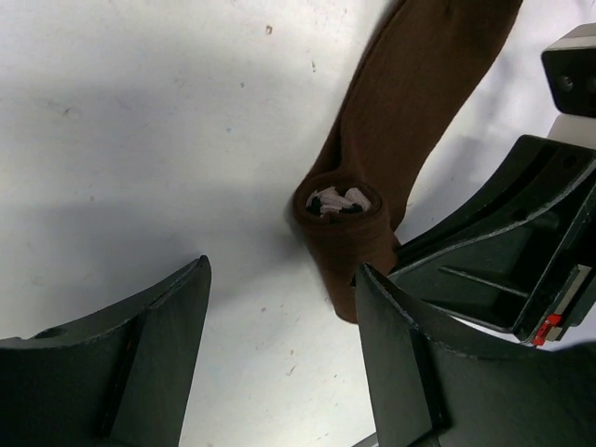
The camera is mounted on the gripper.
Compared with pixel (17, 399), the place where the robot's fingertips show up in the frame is higher.
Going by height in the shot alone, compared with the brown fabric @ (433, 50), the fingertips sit lower.
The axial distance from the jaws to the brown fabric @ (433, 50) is 4.4 inches.
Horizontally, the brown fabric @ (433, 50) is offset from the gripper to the right.
